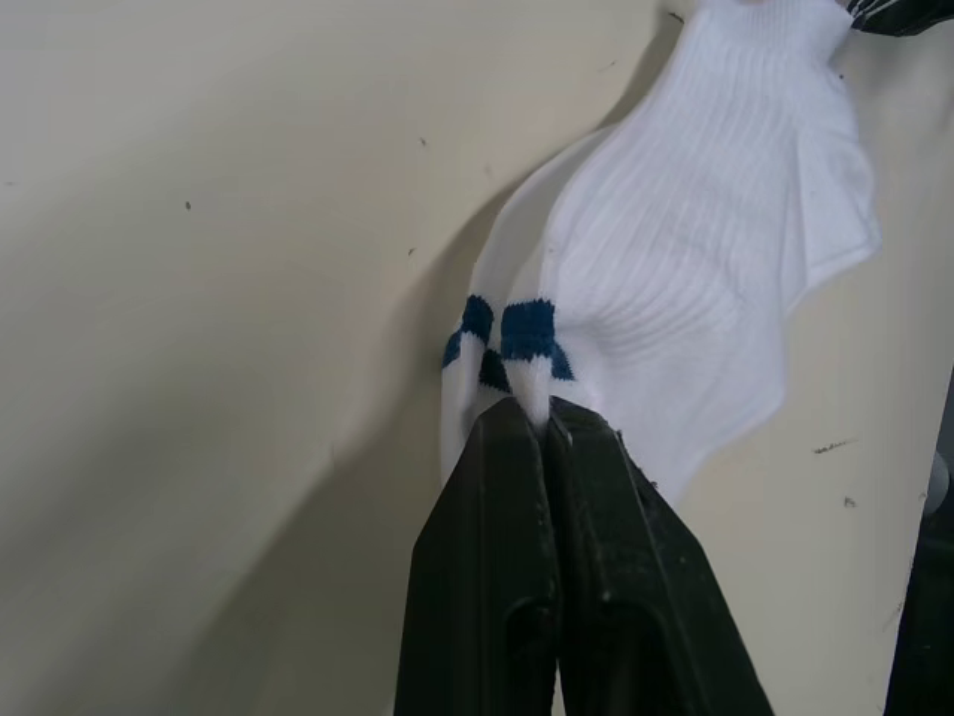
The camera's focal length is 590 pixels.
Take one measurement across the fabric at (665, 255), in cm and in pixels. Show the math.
Actual size ≈ 7.4 cm
Edges: (535, 174), (782, 328)
Apparent size = √((782 - 535)² + (328 - 174)²) = 291 px
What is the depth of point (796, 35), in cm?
18.5
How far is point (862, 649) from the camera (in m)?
0.163
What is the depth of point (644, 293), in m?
0.117
